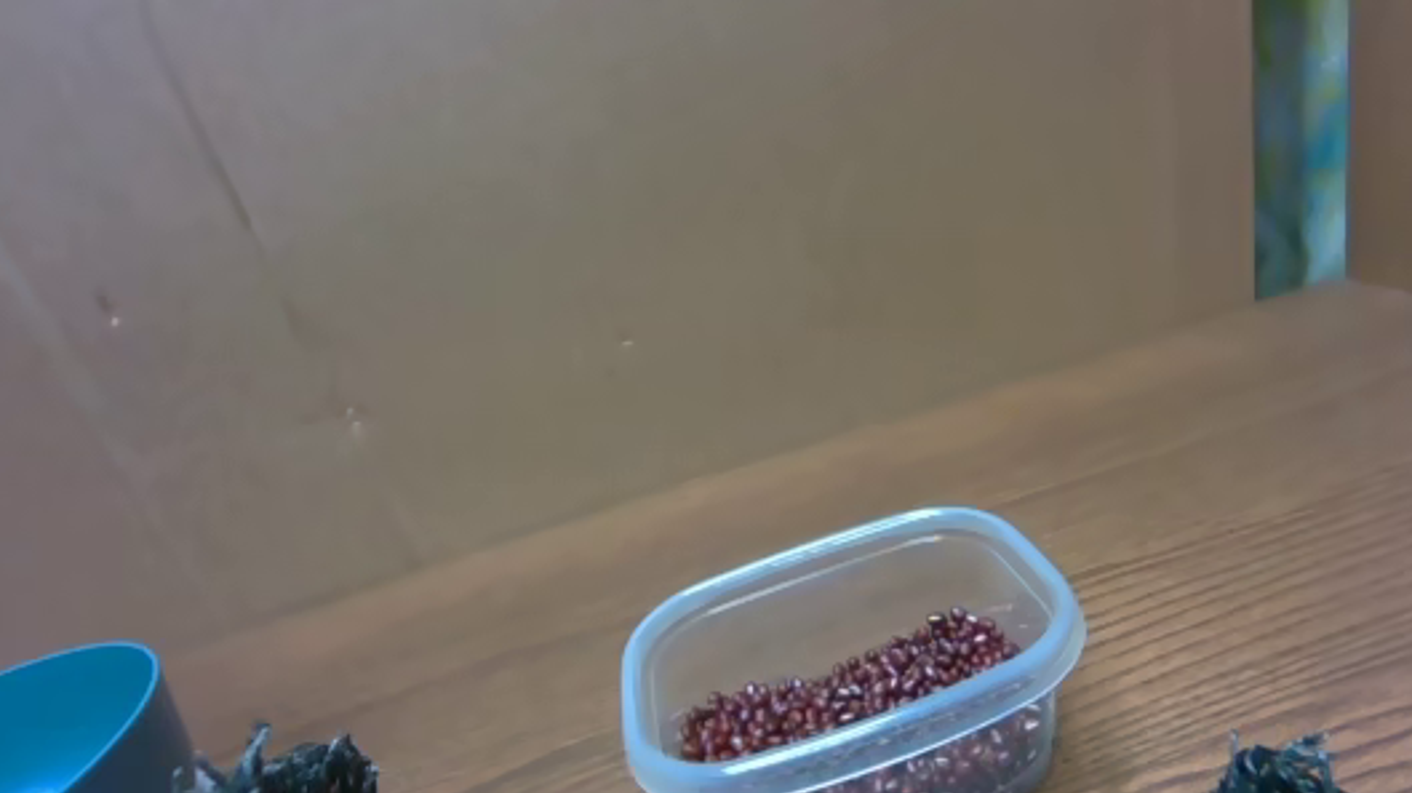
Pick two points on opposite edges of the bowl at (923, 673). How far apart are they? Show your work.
Real size: about 15.2 cm
Edges: (631, 771), (1082, 621)
Apparent size = sqrt((1082 - 631)^2 + (771 - 621)^2) = 475 px
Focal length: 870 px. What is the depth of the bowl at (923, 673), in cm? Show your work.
Distance = focal length * real size / apparent size = 870 * 15.2 / 475 = 27.8 cm
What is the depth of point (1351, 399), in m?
0.51
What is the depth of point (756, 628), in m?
0.36
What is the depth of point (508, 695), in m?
0.46
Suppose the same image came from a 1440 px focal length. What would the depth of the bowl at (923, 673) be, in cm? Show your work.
Distance = focal length * real size / apparent size = 1440 * 15.2 / 475 = 46.1 cm
